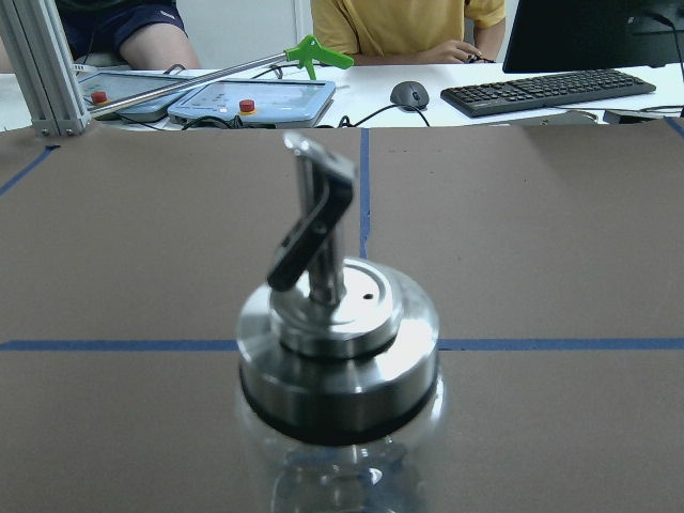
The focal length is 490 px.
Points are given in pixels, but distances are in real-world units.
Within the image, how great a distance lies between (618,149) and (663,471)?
44.3 cm

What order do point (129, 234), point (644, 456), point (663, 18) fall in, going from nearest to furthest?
point (644, 456) < point (129, 234) < point (663, 18)

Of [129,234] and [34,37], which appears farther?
[34,37]

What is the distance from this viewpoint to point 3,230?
1.567 feet

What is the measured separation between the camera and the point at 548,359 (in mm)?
328

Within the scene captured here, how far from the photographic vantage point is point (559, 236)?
17.53 inches

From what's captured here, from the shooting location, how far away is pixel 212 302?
1.255 feet

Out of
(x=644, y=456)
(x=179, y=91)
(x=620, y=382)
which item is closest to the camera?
(x=644, y=456)

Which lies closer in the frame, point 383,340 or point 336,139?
point 383,340

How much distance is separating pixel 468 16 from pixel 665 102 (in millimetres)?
593

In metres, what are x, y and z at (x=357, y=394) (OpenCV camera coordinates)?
(0.003, 0.030, 0.107)

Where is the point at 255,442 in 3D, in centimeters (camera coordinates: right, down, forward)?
(-2.2, 4.7, 12.5)

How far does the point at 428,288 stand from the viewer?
0.391 metres

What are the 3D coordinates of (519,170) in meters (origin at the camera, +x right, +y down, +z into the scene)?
(0.198, -0.095, 0.555)

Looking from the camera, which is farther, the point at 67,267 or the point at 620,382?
the point at 67,267

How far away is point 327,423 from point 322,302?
27mm

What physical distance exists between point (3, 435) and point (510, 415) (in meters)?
0.299

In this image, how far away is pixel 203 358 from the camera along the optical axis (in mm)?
336

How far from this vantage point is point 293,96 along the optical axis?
1.002 m

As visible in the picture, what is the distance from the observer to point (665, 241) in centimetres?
43.7

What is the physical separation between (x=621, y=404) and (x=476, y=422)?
0.091 m

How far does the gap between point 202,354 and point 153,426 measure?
60 millimetres

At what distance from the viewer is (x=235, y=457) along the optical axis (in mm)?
275
